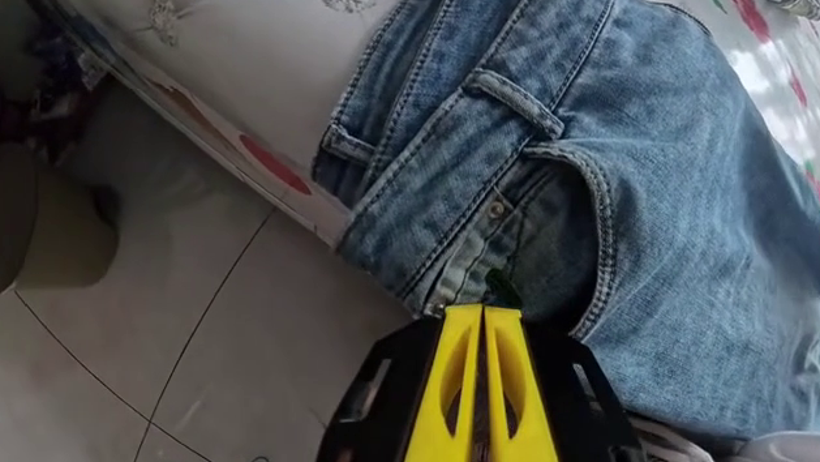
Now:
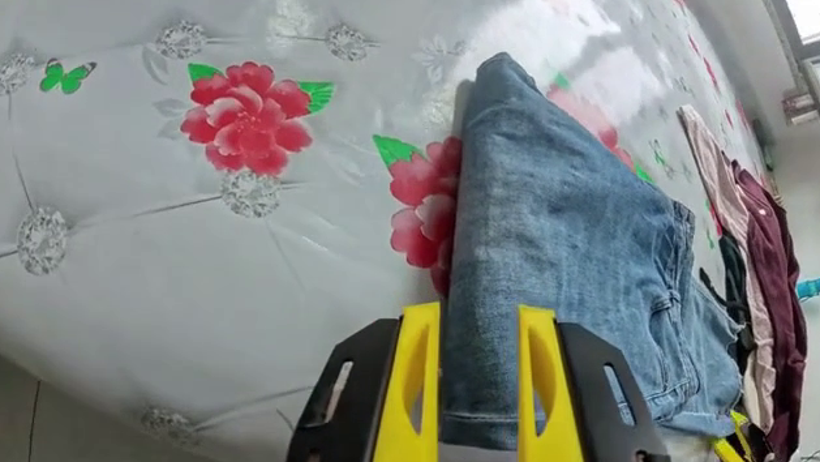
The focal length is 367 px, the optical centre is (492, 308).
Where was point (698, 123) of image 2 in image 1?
out of view
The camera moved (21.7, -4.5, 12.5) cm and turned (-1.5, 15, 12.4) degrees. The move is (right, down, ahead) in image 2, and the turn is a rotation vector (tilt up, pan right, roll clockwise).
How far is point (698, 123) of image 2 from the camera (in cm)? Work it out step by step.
Match in image 1: out of view, so can't triangulate
Depth by eye ≈ 67.4 cm
